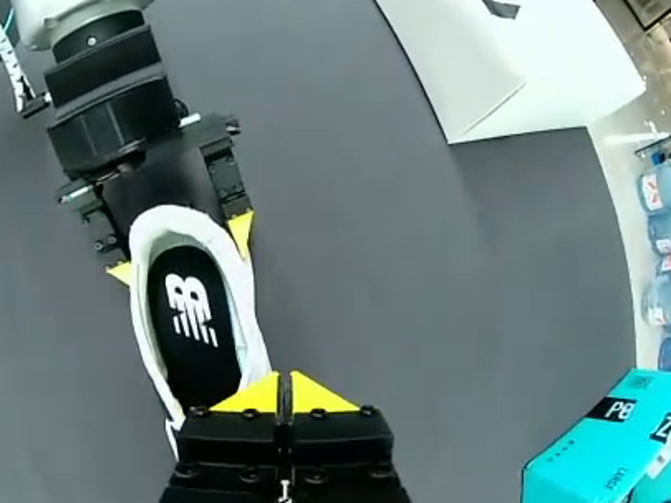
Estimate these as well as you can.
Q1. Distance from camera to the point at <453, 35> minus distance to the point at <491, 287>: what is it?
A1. -7.0 centimeters.

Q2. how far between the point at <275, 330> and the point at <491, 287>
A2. 22.5 centimeters.

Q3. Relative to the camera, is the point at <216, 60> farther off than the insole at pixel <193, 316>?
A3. Yes.

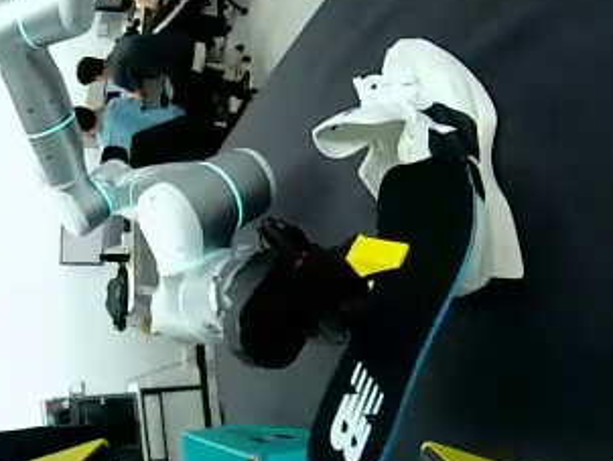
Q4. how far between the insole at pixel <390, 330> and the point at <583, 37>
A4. 31.0 centimeters.

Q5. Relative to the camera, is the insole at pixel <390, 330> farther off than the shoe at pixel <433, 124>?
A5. No.

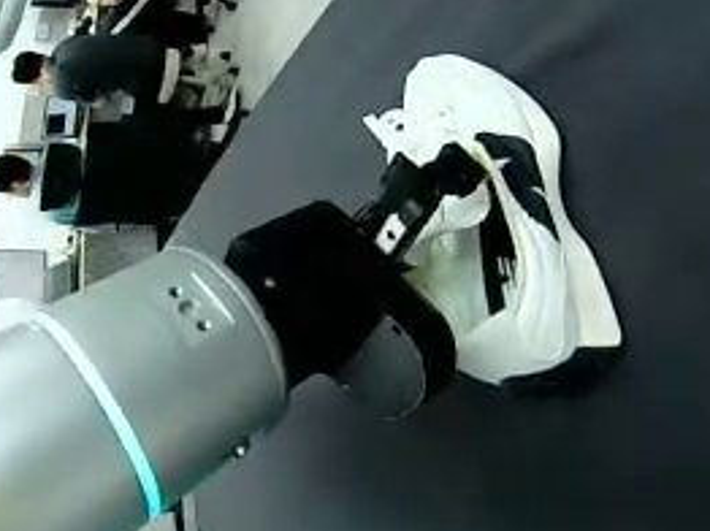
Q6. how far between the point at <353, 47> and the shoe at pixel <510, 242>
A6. 38.2 centimeters.

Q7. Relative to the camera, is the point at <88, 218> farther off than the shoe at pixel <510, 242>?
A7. Yes.

